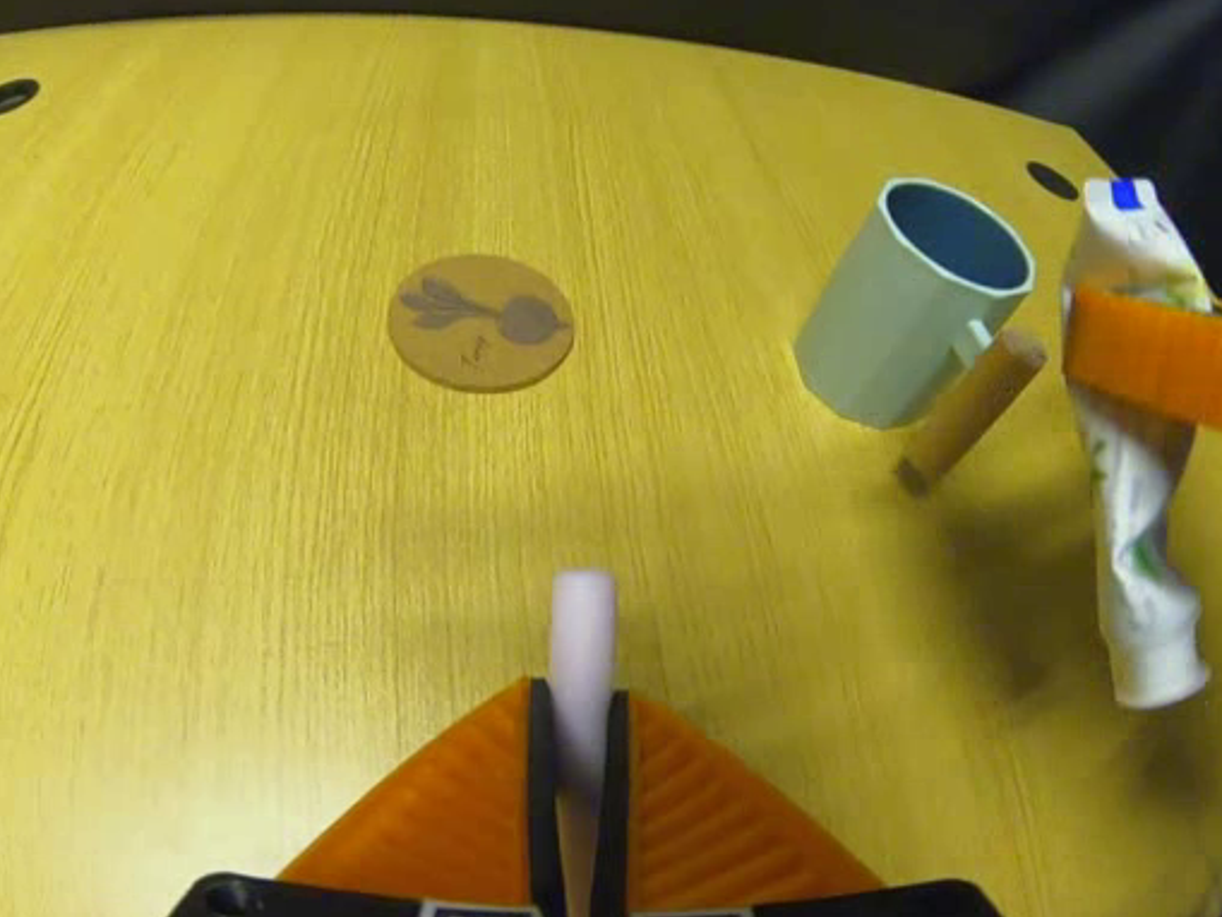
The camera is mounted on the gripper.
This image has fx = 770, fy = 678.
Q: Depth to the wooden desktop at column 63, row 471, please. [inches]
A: about 9.7 inches
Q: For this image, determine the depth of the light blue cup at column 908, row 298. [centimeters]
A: about 28.6 centimeters
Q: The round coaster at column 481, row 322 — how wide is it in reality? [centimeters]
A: about 8.3 centimeters
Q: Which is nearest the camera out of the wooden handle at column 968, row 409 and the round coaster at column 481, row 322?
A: the wooden handle
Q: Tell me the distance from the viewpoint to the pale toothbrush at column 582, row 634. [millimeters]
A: about 142 millimeters
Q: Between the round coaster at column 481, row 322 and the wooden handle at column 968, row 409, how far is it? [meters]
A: about 0.210 meters
